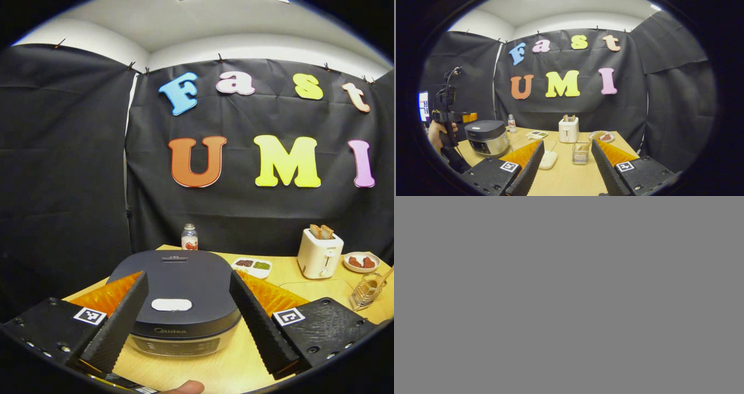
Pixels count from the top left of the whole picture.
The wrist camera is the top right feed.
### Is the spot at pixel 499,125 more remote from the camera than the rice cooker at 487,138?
yep

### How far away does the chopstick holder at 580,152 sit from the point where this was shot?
about 38.1 centimeters

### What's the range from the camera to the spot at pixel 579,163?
about 37.8 centimeters

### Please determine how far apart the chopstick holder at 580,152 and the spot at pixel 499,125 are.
about 45.2 centimeters

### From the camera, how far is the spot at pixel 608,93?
about 93.3 centimeters

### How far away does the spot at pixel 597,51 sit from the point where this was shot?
about 100.7 centimeters

